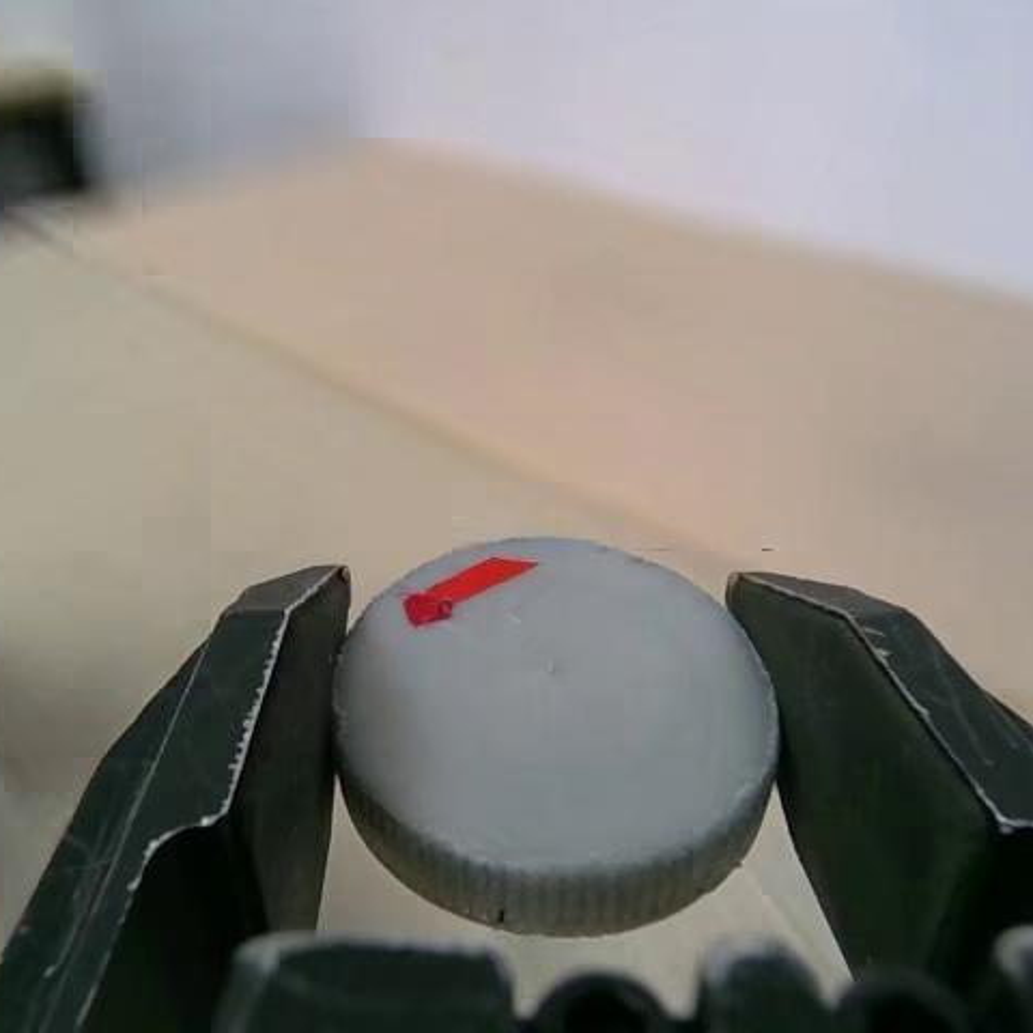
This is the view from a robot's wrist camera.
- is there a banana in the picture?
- no, there's no banana in view.
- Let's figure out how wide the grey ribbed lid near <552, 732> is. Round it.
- 4 centimeters
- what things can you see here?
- a round grey lid with a red mark on top, dark gripper jaws on either side of it, a light tan surface, and a blurry dark object in the background.
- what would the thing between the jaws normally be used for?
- it looks like a screw-on lid, which is normally used to close a jar or bottle.
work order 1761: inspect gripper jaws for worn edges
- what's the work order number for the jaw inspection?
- work order 1761
